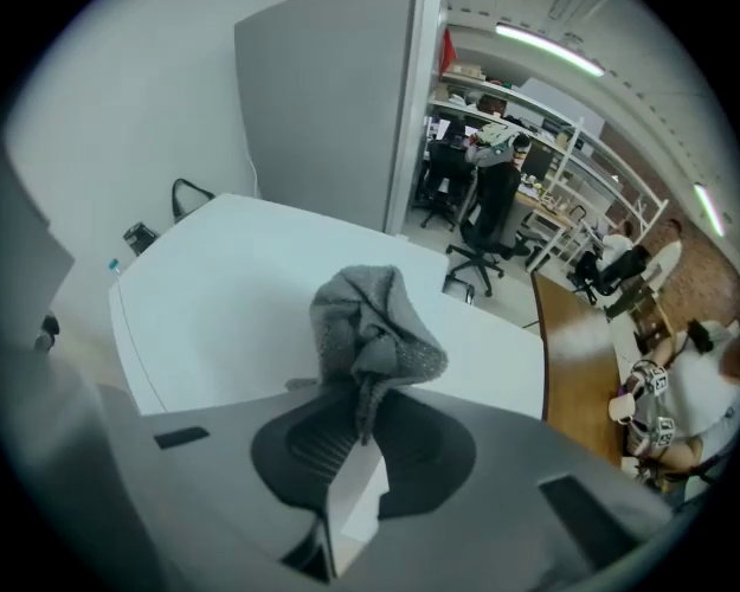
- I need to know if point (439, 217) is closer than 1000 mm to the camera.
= No
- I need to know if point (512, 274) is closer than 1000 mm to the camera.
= No
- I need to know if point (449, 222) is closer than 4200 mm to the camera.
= Yes
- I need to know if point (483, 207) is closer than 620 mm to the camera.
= No
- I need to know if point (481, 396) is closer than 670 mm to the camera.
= Yes
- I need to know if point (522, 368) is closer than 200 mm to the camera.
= No
